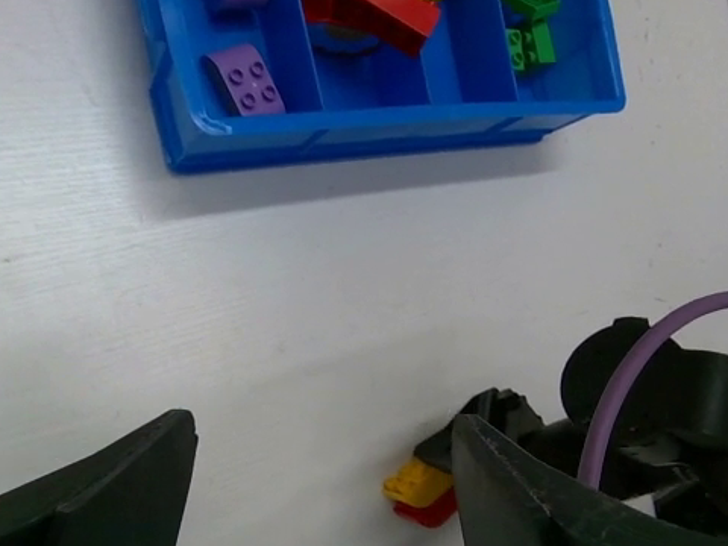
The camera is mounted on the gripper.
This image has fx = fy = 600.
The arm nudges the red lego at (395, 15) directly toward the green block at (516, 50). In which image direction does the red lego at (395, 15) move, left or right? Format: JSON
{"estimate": "right"}
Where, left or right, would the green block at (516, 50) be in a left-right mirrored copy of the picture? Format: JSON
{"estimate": "left"}
